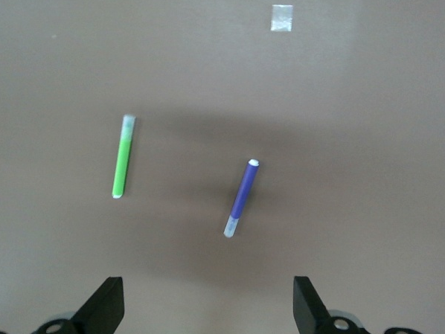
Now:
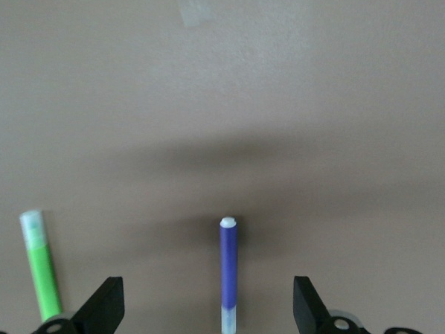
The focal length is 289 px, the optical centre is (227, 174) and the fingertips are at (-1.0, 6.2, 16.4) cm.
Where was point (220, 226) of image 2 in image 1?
[248, 163]
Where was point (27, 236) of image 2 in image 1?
[123, 130]
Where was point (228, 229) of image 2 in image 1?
[252, 167]
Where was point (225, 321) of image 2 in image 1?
[229, 226]
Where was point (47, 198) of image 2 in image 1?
[142, 111]
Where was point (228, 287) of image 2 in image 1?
[239, 204]
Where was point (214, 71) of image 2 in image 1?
[279, 65]
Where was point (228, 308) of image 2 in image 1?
[233, 218]
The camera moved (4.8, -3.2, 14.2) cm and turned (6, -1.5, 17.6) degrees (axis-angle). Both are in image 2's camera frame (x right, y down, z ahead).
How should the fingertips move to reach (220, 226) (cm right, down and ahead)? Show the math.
Match in image 1: (248, 163)
Lens distortion: small
Without the rotation = (248, 163) rotated by (-6, 1.5, -17.6) degrees = (256, 186)
Shift in y = 186 - 226 = -40 px
Pixels from centre = 186 - 174 = 12 px
Depth = (focal length * move down - pixels from centre * move ahead) / shift = (289 * (-3.2) - 12 * 14.2) / (-40) = (-924.8 - 170.4) / (-40) = -1095.2 / (-40) = 27.4 cm
Right of the camera = (x - centre x) * depth / focal length = (220 - 227) * 27.4 / 289 = -0.7 cm
Down from the camera = (y - centre y) * depth / focal length = (226 - 174) * 27.4 / 289 = 4.9 cm
Offset = (right, down, depth) - fingertips = (-0.7, 4.9, 27.4) - (-1.0, 6.2, 16.4) = (0.3, -1.3, 11.0) cm
Between the fingers? no
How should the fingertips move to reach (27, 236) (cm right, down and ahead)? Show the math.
Match in image 1: (123, 130)
Lens distortion: small
Without the rotation = (123, 130) rotated by (-6, 1.5, -17.6) degrees = (128, 192)
Shift in x = 128 - 27 = 101 px
Pixels from centre = 128 - 227 = -99 px
Depth = (focal length * move right - pixels from centre * move ahead) / shift = (289 * 4.8 - (-99) * 14.2) / 101 = (1387.2 - (-1405.8)) / 101 = 2793 / 101 = 27.7 cm
Right of the camera = (x - centre x) * depth / focal length = (27 - 227) * 27.7 / 289 = -19.2 cm
Down from the camera = (y - centre y) * depth / focal length = (236 - 174) * 27.7 / 289 = 5.9 cm
Offset = (right, down, depth) - fingertips = (-19.2, 5.9, 27.7) - (-1.0, 6.2, 16.4) = (-18.2, -0.3, 11.3) cm
Between the fingers? no
